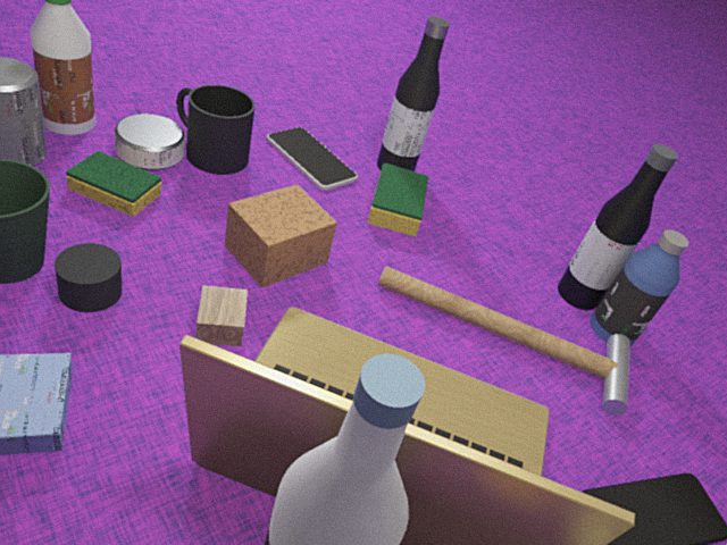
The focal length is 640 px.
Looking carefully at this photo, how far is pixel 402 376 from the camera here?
29.5cm

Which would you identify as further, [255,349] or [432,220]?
[432,220]

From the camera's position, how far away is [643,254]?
0.736 metres

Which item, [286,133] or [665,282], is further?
[286,133]

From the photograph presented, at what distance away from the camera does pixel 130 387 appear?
2.006ft

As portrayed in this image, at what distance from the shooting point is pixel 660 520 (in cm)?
61.2

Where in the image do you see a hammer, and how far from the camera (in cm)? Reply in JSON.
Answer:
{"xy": [527, 336], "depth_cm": 74.5}

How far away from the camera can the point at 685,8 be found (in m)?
2.130

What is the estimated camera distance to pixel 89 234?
0.745 metres

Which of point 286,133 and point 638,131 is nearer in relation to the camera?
point 286,133

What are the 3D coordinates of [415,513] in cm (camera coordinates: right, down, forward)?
(3.9, 18.2, 48.5)

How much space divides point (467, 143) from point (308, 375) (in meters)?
0.597

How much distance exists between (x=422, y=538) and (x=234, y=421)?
18.1 centimetres

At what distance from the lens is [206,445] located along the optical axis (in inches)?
20.71

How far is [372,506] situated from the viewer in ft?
1.082

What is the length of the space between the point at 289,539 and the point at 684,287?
78.2 centimetres

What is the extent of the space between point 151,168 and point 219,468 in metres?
0.445

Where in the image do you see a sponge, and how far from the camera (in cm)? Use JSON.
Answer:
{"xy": [114, 183], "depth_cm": 77.6}

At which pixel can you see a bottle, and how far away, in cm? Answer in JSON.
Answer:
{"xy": [415, 101], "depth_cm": 88.1}

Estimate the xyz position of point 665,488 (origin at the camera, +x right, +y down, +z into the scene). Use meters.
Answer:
(0.309, 0.222, 0.641)

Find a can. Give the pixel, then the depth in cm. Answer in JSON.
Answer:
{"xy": [5, 109], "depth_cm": 73.8}
